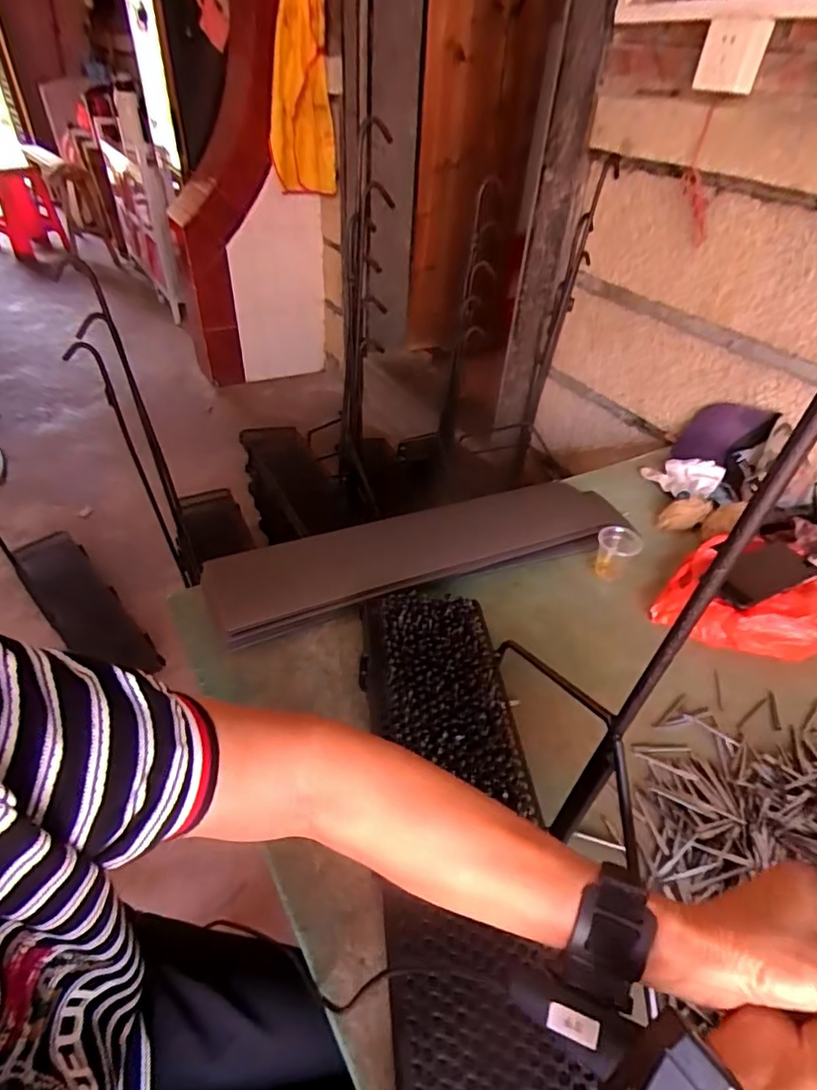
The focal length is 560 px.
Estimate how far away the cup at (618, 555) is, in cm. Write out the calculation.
Edge pixels: (611, 525), (611, 579)
Physical span ≈ 8.1 cm
Apparent span = 579 - 525 = 54 px
Distance from the camera = focal length × physical span / apparent span = 560 × 8.1 / 54 = 84.0 cm
